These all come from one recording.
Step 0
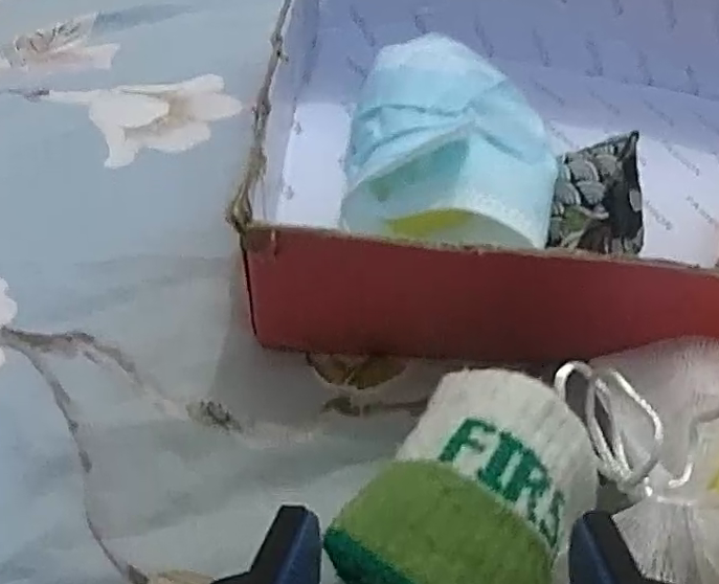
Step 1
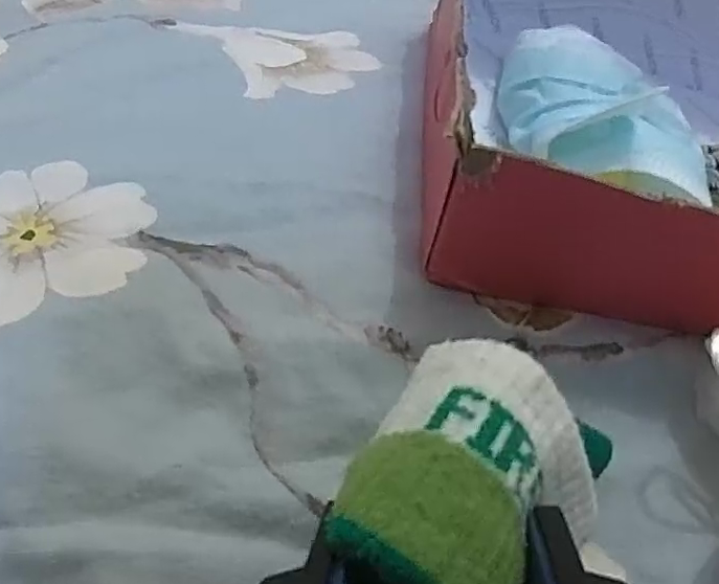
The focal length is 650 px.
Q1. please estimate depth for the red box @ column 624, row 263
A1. Around 15.3cm

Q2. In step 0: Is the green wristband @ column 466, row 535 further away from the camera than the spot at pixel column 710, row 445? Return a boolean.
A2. False

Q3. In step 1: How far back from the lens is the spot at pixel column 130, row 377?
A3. Around 13.6cm

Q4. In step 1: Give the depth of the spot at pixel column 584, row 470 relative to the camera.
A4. Around 11.9cm

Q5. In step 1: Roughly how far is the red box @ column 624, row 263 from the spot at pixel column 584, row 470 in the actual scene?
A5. Around 5.9cm

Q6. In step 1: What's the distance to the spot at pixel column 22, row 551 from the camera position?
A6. Around 11.0cm

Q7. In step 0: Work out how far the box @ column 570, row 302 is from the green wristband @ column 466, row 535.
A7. Around 6.9cm

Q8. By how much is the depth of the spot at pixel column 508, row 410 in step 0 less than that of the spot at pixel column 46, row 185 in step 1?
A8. 5.4cm

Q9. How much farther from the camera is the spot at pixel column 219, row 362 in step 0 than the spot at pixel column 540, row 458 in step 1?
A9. 5.5cm

